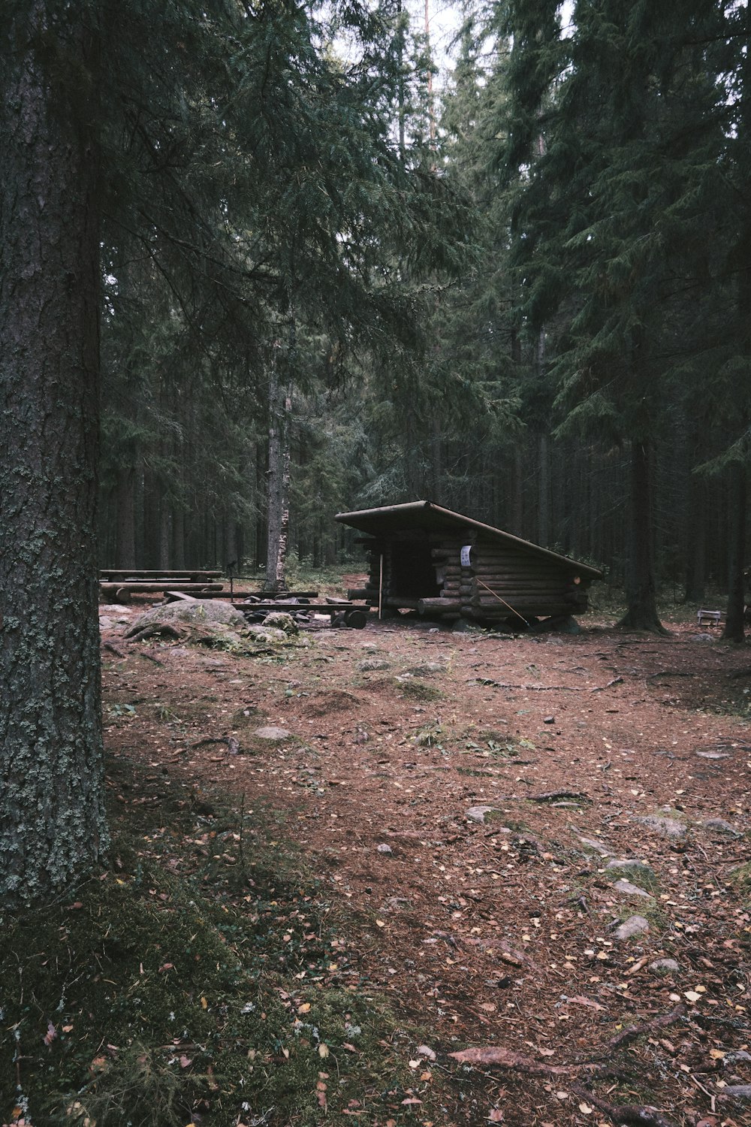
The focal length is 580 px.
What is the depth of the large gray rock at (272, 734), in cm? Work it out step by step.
Edge pixels: (253, 733), (291, 733)
Real span ~ 34.1 cm
Span in the image = 291 - 253 = 38 px
Distance = focal length * real span / span in the image = 580 * 34.1 / 38 = 520.5 cm
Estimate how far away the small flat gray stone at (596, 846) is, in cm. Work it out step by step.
Edge pixels: (579, 834), (613, 856)
Real span ~ 26.2 cm
Span in the image = sqrt((613 - 579)**2 + (856 - 834)**2) = 40 px
Distance = focal length * real span / span in the image = 580 * 26.2 / 40 = 379.9 cm
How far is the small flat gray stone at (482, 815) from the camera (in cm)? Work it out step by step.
Edge pixels: (465, 812), (503, 812)
Real span ~ 26.2 cm
Span in the image = 503 - 465 = 38 px
Distance = focal length * real span / span in the image = 580 * 26.2 / 38 = 399.9 cm
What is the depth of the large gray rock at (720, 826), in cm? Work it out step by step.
Edge pixels: (701, 820), (743, 834)
Real span ~ 30.1 cm
Span in the image = sqrt((743 - 701)**2 + (834 - 820)**2) = 44 px
Distance = focal length * real span / span in the image = 580 * 30.1 / 44 = 396.8 cm
